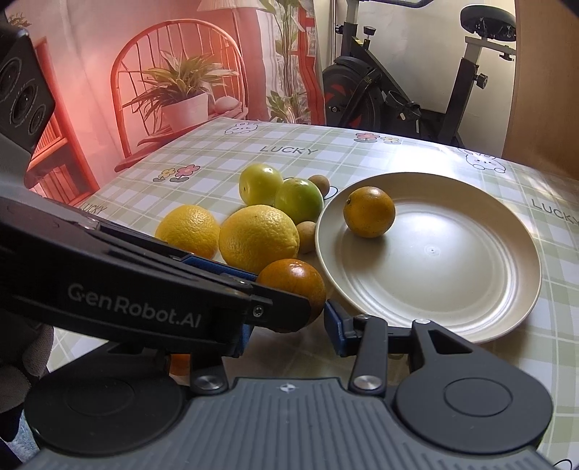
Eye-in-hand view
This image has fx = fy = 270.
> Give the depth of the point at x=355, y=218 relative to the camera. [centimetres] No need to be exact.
The z-distance from the camera to the point at x=355, y=218 is 21cm.
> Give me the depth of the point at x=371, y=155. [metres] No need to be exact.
The z-distance from the camera to the point at x=371, y=155 is 0.35m.
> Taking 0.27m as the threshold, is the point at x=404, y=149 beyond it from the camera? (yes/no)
Yes
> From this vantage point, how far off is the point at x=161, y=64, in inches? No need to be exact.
The range from the camera to the point at x=161, y=64 is 21in.
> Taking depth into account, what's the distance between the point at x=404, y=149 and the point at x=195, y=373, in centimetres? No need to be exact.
The 3D distance between the point at x=404, y=149 and the point at x=195, y=373 comes to 39cm.
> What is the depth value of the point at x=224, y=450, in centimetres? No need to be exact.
Looking through the camera, the point at x=224, y=450 is about 4cm away.
